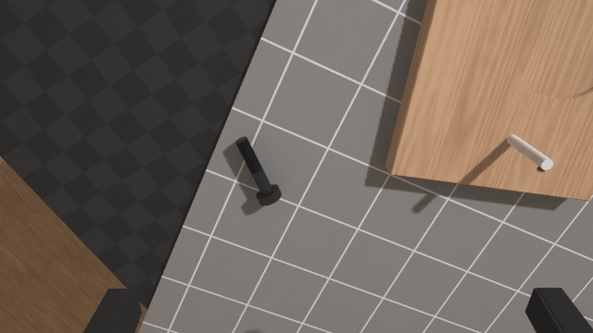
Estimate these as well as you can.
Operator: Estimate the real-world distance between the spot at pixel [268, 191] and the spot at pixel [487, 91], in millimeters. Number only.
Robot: 104
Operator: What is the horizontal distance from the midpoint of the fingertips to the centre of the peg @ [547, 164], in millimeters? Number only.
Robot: 89
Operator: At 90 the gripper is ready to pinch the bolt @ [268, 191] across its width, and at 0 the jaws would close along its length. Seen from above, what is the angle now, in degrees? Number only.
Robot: 67
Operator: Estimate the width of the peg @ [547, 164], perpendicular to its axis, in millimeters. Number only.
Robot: 5
